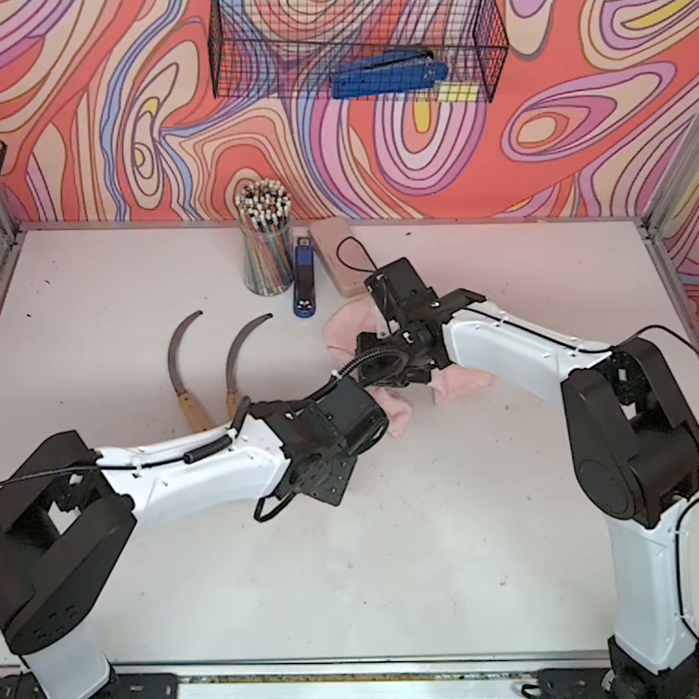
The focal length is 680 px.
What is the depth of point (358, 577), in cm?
84.8
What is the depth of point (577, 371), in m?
0.57
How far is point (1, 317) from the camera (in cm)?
110.2
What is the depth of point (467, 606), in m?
0.82
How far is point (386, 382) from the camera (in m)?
0.89
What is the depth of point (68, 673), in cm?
59.0
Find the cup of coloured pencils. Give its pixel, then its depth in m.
(269, 265), 1.076 m
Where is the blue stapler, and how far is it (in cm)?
(304, 250), 115.2 cm
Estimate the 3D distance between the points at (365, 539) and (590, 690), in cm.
29.5
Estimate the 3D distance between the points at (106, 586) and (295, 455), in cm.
19.6
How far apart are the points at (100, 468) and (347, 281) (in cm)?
69.1
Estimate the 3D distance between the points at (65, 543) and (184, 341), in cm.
62.9
